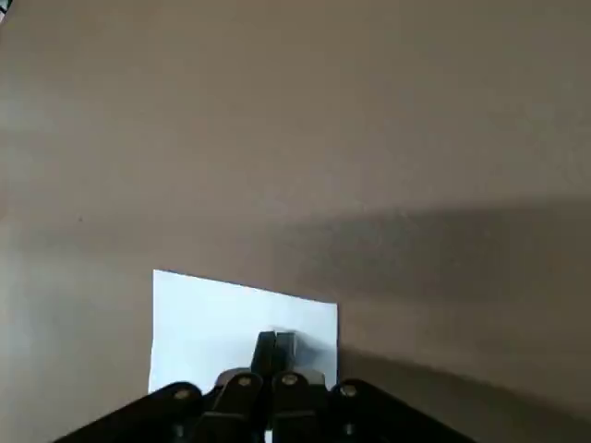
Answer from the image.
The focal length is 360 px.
Operator: how far away is the paper at (x=213, y=318) from the camera in this shot
I need it in cm. Digits only.
Robot: 19.3
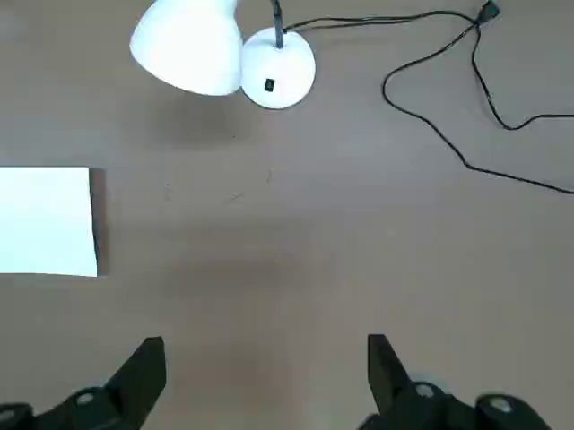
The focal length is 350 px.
Operator: how far away is the desk lamp at (x=277, y=73) from the camera in this shot
I need it in cm. Digits only.
Robot: 61.3
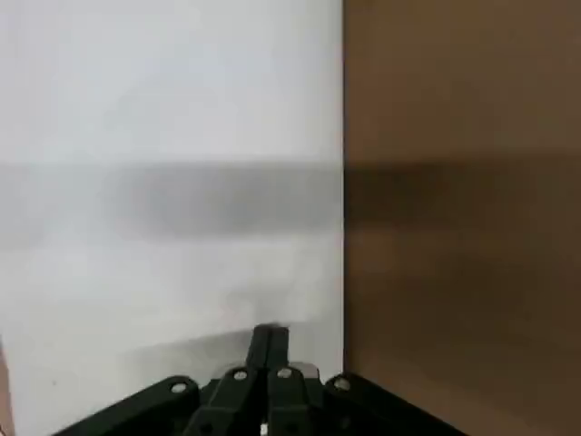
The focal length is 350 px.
Operator: how far away is the paper at (x=164, y=182) from the camera in this shot
I need it in cm. Digits only.
Robot: 14.5
